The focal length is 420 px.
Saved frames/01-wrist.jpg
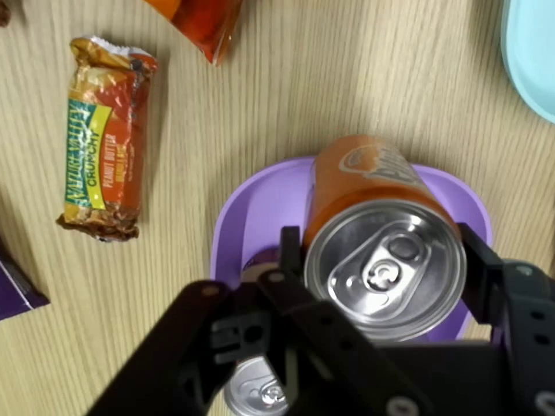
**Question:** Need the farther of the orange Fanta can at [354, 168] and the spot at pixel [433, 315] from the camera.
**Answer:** the orange Fanta can at [354, 168]

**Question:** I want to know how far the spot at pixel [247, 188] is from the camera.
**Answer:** 0.273 m

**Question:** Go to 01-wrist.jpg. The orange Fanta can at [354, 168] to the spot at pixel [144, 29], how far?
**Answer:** 0.160 m

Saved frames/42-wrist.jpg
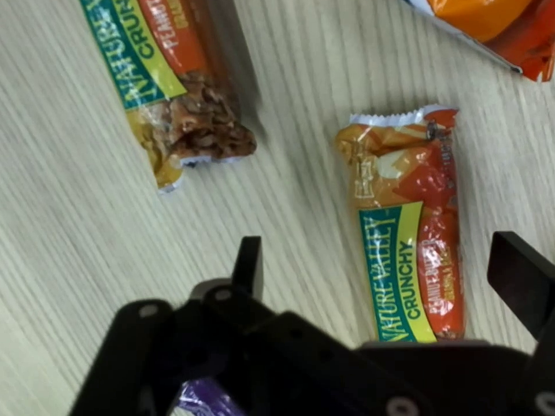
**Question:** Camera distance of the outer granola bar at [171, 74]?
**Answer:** 0.152 m

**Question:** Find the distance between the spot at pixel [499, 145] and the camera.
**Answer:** 0.172 m

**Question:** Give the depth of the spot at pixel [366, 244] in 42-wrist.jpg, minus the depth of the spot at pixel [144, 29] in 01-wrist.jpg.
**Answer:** -0.078 m

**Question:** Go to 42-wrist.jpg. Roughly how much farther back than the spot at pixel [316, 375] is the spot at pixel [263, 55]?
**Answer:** 0.092 m

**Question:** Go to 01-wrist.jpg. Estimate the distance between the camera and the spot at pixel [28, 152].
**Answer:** 0.281 m

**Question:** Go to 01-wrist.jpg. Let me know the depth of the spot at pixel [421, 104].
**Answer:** 0.267 m

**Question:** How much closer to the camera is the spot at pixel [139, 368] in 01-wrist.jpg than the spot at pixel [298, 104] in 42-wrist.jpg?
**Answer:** 0.087 m

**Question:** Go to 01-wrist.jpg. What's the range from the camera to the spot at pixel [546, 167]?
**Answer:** 0.282 m

